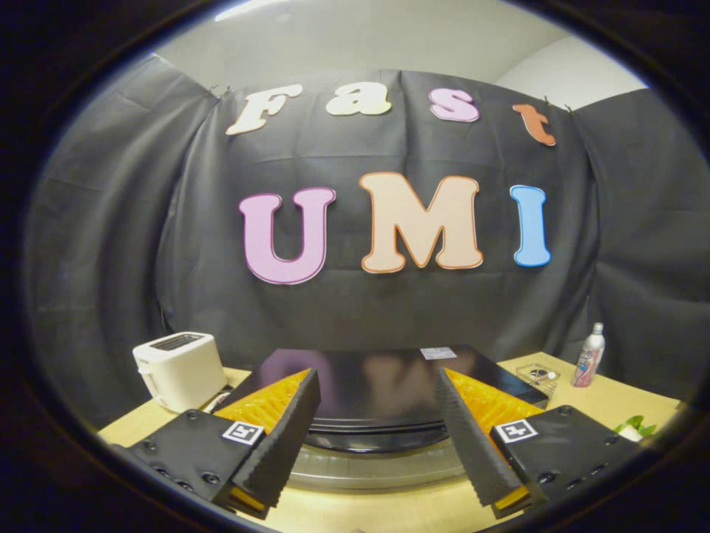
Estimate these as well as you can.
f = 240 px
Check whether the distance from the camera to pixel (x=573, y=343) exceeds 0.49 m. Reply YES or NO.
YES.
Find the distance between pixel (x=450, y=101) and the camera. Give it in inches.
26.8 in.
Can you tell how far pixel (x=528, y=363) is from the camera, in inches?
22.0 in.
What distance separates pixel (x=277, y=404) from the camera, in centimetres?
9.4 cm.
